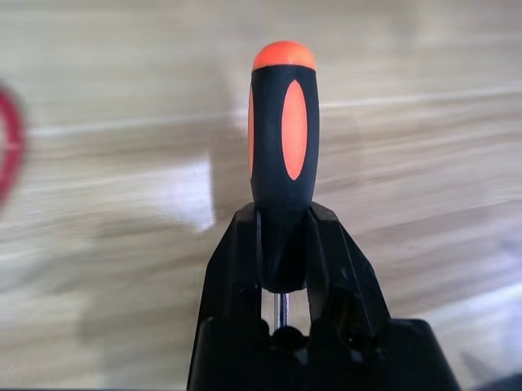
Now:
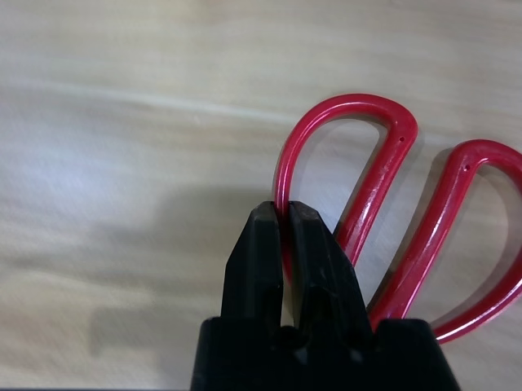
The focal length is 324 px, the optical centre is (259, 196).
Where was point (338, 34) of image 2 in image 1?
out of view
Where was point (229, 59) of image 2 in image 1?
out of view
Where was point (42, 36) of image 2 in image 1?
out of view
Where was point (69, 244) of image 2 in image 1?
out of view
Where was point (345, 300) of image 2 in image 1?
on the gripper
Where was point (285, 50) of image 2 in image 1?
out of view
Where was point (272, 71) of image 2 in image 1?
out of view
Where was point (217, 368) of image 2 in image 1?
on the gripper
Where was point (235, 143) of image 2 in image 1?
out of view
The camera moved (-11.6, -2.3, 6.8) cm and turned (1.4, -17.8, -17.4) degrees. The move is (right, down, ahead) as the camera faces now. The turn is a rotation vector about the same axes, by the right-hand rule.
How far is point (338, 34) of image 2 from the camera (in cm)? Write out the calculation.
Same point in image 1: out of view, so can't triangulate
Depth by eye: about 13.0 cm
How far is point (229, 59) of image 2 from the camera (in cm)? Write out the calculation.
Same point in image 1: out of view, so can't triangulate
Depth by eye: about 13.0 cm
